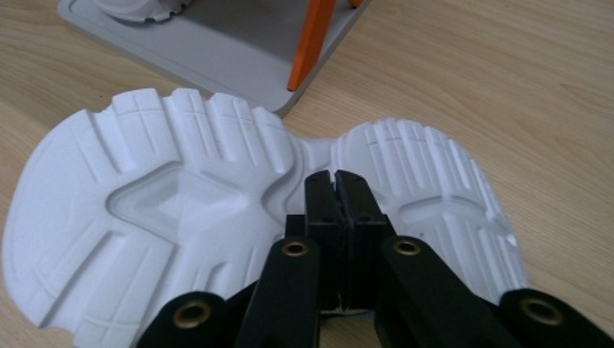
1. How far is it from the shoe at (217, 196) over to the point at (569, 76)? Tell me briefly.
That's roughly 0.313m.
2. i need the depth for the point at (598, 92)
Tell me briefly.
It's about 0.253m away.
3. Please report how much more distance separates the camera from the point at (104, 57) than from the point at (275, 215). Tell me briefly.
My estimate is 0.183m.
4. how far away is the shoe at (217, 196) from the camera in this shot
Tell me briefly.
Approximately 0.085m.
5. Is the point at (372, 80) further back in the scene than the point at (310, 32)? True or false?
True
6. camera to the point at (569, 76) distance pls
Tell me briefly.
Looks like 0.260m.
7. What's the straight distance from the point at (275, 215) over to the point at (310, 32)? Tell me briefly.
They're about 0.166m apart.
